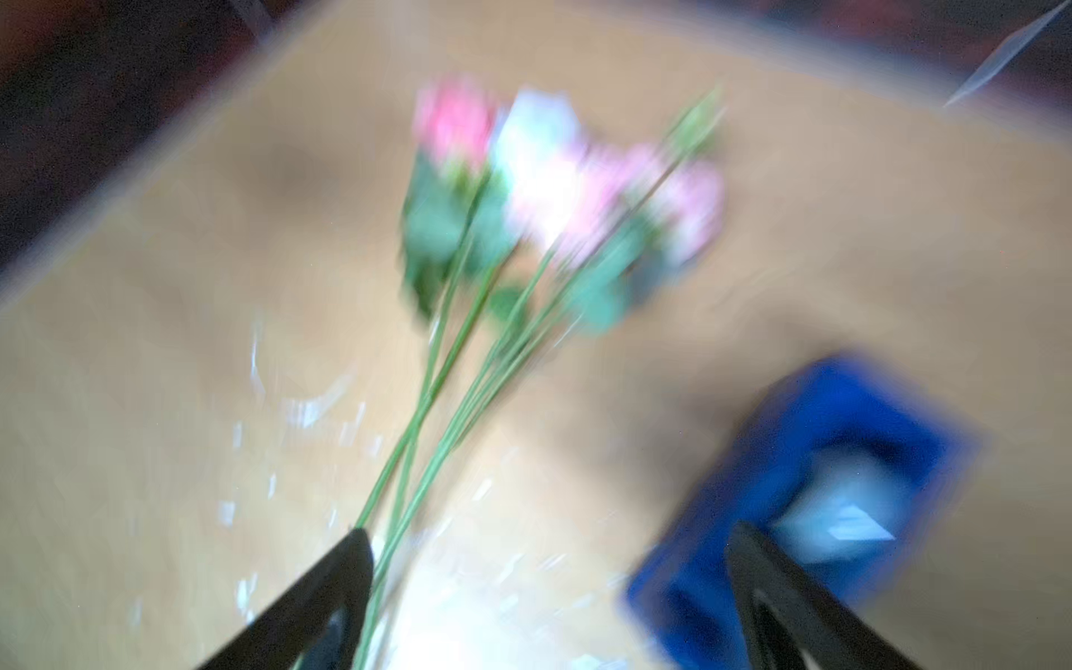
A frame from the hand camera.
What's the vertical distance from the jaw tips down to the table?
12.8 cm
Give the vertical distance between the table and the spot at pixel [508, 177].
4.1 cm
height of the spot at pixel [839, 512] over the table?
6.4 cm
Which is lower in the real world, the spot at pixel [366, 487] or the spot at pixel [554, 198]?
the spot at pixel [366, 487]
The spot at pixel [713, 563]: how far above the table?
4.7 cm
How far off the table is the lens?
23.5 cm
